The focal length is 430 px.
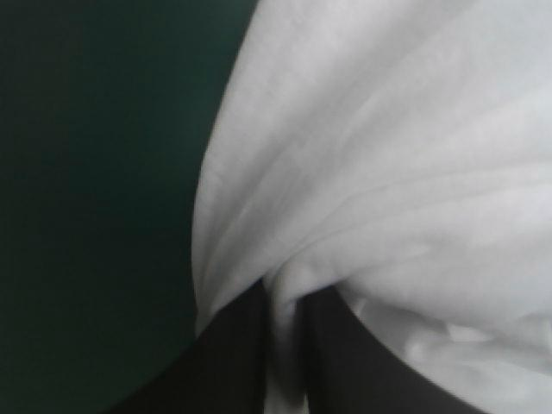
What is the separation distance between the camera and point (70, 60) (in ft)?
0.362

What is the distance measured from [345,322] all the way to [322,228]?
2.4 cm

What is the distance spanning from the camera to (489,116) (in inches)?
4.24

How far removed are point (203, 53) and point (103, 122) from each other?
3.3 cm

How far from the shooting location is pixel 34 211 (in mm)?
124

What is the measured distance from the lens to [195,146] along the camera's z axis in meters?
0.115

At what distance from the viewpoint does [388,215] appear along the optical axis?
107 mm

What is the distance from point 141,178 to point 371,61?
6.9 cm

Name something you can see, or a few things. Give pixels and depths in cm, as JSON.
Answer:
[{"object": "T-shirt", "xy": [388, 172], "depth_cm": 10.7}]

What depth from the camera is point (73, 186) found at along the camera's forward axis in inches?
4.76

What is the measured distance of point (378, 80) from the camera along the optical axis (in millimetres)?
106

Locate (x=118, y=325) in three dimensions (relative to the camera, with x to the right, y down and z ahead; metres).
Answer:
(-0.049, 0.043, 0.134)

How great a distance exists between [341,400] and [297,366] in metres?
0.045

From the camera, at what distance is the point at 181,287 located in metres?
0.129

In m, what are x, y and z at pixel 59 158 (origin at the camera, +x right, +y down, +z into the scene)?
(-0.059, -0.008, 0.119)
